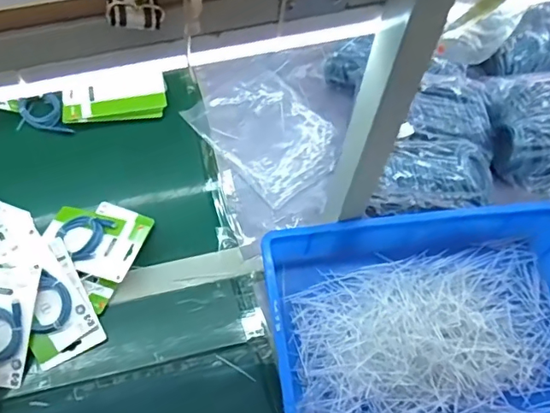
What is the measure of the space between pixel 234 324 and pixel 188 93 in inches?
17.59

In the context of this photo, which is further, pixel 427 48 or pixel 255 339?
pixel 255 339

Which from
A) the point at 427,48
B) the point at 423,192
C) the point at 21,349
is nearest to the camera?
the point at 427,48

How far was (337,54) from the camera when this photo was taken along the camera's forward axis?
91.4 cm

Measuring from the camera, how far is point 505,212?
2.425ft

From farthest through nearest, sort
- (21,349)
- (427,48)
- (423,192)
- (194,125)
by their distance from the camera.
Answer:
(194,125) > (423,192) > (21,349) > (427,48)

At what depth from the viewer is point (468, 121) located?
0.834m

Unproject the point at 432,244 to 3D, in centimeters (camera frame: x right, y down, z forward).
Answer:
(23.2, 5.8, 77.3)

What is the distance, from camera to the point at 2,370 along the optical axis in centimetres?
64.1

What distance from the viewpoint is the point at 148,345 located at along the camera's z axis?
0.697 meters

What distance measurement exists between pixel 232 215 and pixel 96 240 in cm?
22.1

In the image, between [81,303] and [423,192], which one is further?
[423,192]

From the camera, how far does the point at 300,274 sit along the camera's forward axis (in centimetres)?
74.4

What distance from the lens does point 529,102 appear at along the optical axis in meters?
0.842

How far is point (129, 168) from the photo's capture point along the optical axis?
0.868m

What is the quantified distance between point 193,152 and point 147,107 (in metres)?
0.126

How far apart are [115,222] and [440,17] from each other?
1.691 feet

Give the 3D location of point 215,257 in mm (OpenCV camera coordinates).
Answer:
(-94, 81, 778)

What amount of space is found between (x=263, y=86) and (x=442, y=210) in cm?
40.9

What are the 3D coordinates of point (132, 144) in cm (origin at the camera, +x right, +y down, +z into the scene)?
(-25.3, -10.8, 88.9)

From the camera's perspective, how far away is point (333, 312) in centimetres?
70.8

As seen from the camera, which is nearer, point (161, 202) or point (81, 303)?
point (81, 303)

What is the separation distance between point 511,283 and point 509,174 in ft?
0.576
